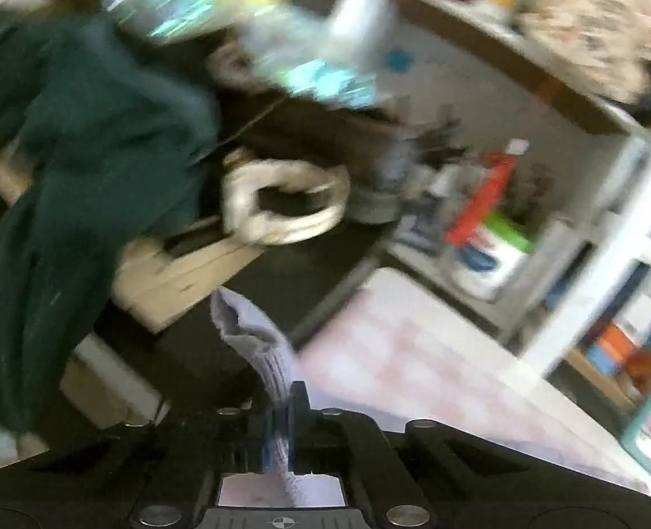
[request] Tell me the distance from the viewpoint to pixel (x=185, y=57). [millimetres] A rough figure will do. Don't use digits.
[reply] Two hundred eighty-two millimetres
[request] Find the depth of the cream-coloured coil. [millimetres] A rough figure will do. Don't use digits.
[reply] Two hundred ninety-seven millimetres
